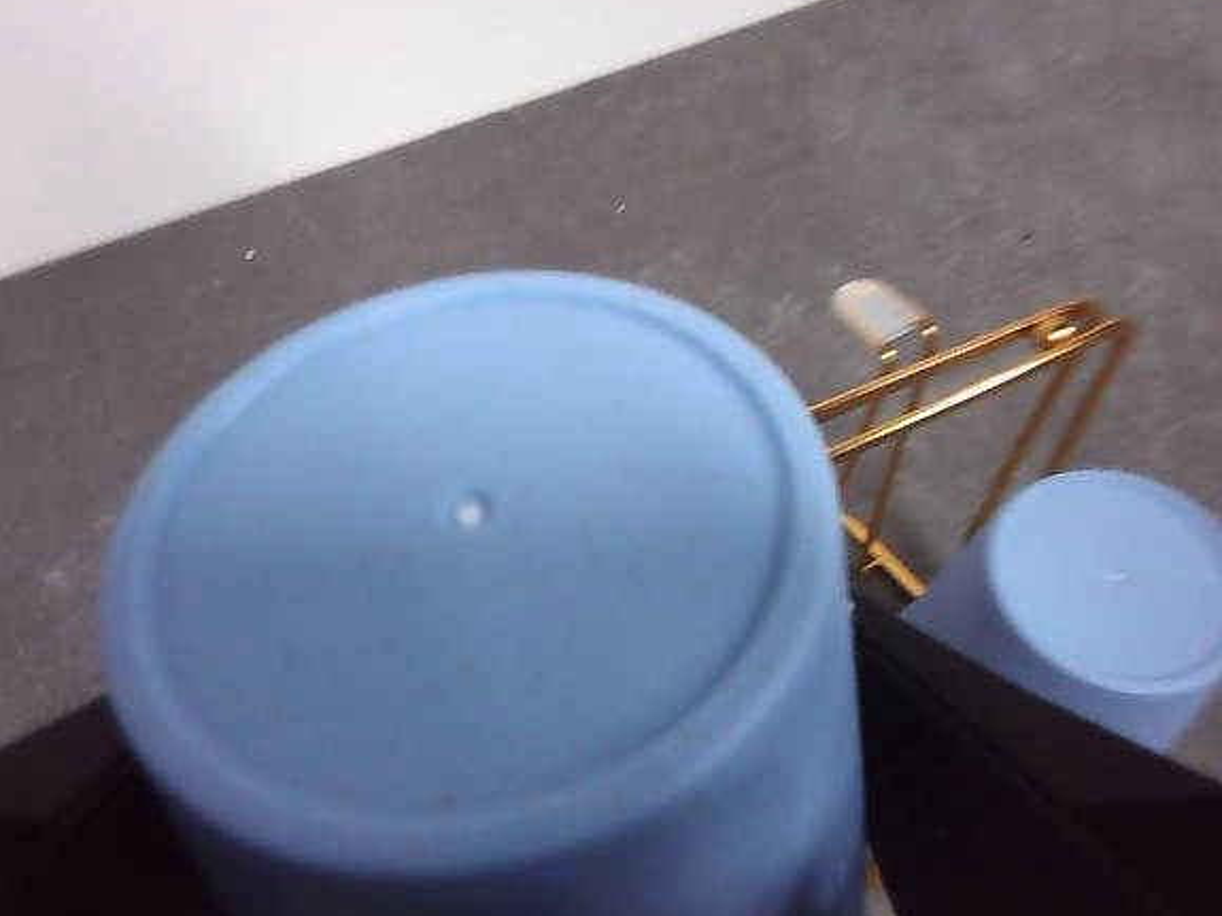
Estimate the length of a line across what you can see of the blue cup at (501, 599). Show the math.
Real size ≈ 5.9 cm
Opposite edges: (105, 599), (844, 599)
Size in the image = 844 - 105 = 739 px
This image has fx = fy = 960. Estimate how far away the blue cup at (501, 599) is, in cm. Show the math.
Depth = focal length × real size / size in the image = 960 × 5.9 / 739 = 7.7 cm
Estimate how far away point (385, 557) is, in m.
0.079
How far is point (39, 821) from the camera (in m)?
0.076
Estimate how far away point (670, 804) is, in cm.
6.5
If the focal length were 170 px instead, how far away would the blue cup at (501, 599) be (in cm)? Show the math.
Depth = focal length × real size / size in the image = 170 × 5.9 / 739 = 1.4 cm
